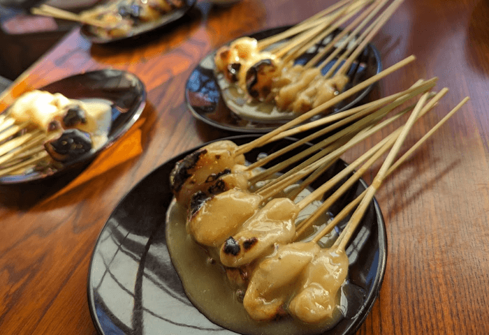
**Question:** Which object has the greater depth, the black ceramic plate at pixel (x=231, y=121) or the bamboo skewer at pixel (x=344, y=121)?
A: the black ceramic plate
B: the bamboo skewer
**Answer:** A

**Question:** I'm trying to figure out if the charred mochi piece at pixel (x=69, y=145) or the spot at pixel (x=300, y=2) is closer to the camera. Which?
A: the spot at pixel (x=300, y=2)
B: the charred mochi piece at pixel (x=69, y=145)
**Answer:** B

**Question:** For this photo, is the grilled mochi skewer at pixel (x=249, y=204) or the spot at pixel (x=259, y=9) closer to the camera?
A: the spot at pixel (x=259, y=9)
B: the grilled mochi skewer at pixel (x=249, y=204)
**Answer:** B

